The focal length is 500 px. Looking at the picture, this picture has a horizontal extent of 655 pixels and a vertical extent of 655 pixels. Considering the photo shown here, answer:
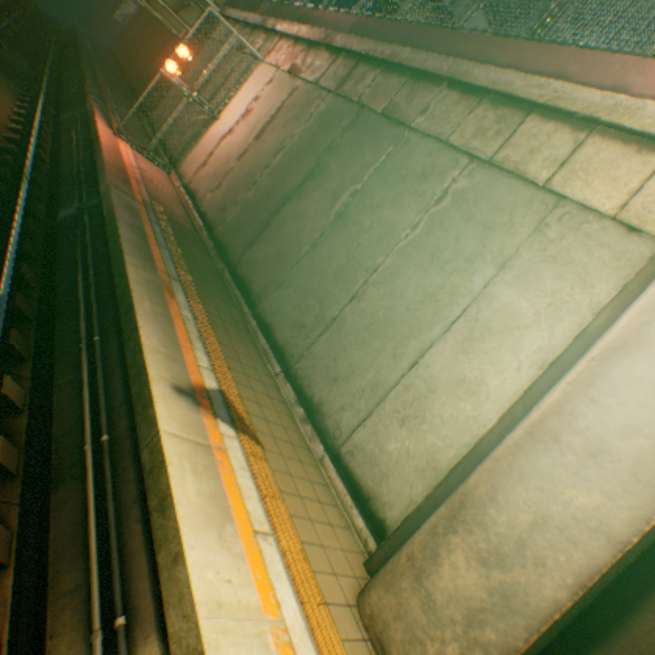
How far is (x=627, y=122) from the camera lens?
5.81 m

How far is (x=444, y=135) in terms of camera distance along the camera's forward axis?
846 centimetres

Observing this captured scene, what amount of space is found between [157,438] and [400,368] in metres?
3.28

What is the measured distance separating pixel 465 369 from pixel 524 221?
221cm

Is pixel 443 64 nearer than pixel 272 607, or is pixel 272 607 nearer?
pixel 272 607

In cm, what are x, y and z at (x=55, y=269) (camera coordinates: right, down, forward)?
(-486, -106, 960)

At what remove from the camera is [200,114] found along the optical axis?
18876 mm

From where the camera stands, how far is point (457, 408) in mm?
6037

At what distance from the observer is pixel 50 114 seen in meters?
18.3

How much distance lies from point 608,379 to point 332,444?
4092mm

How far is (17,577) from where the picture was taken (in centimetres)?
470

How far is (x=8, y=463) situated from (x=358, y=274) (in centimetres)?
536

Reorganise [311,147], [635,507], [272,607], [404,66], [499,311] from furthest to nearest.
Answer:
[311,147] > [404,66] > [499,311] > [272,607] > [635,507]

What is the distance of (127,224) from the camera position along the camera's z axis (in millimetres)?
9884

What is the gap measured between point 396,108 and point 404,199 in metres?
2.56

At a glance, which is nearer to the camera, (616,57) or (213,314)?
(616,57)

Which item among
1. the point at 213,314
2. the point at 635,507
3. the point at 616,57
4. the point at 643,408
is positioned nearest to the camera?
the point at 635,507

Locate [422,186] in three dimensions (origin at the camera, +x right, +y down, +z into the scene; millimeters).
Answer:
(1653, -2397, 8339)

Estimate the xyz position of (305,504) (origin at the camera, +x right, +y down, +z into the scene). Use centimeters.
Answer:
(-22, 205, 589)

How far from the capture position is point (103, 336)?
732 cm

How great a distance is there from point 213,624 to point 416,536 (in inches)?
80.5

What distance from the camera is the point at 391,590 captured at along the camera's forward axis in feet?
15.6
